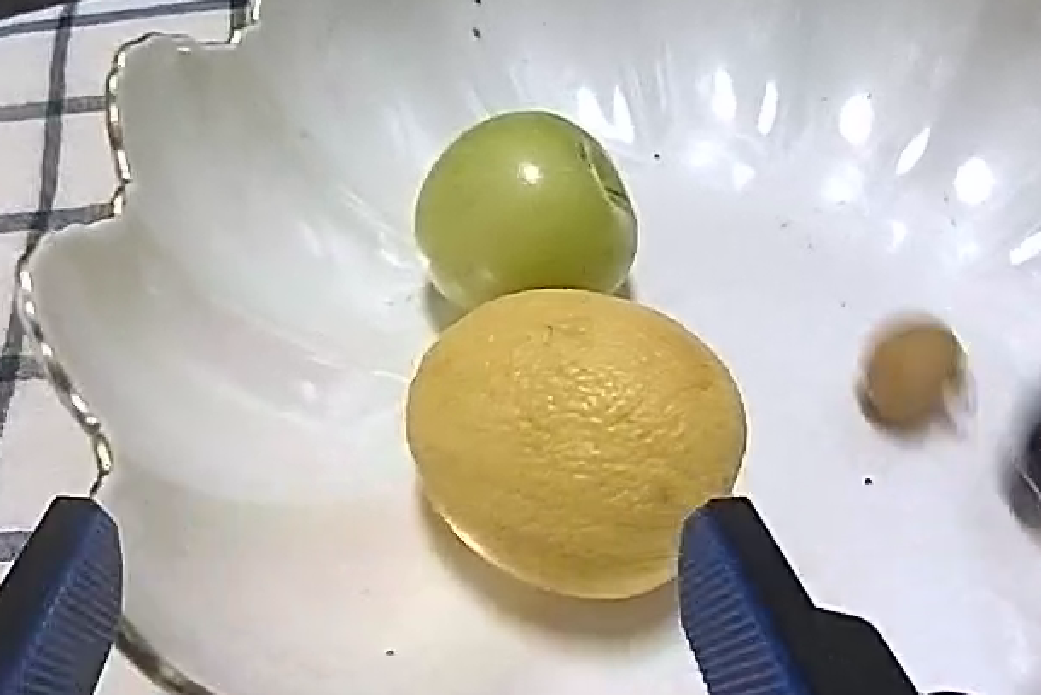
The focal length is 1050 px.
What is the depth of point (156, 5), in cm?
37.0
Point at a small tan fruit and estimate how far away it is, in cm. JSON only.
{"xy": [910, 373], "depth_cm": 20.5}
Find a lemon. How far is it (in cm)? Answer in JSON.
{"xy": [572, 438], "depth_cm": 16.4}
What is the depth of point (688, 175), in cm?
28.1
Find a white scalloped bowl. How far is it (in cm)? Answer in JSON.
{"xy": [753, 75], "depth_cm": 28.9}
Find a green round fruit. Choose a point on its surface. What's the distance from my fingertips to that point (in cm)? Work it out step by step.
Where the fingertips would meet: at (397, 520), depth ≈ 13.1 cm
Green round fruit: at (526, 205), depth ≈ 21.5 cm
Ahead = object depth - fingertip depth = 21.5 - 13.1 = 8.4 cm
Right of the fingertips ≈ 2.6 cm
Down from the fingertips ≈ -4.3 cm
Straight-line distance = √(ahead² + right² + down²) = √(8.4² + 2.6² + (-4.3)²) = 9.8 cm
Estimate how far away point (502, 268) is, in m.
0.216
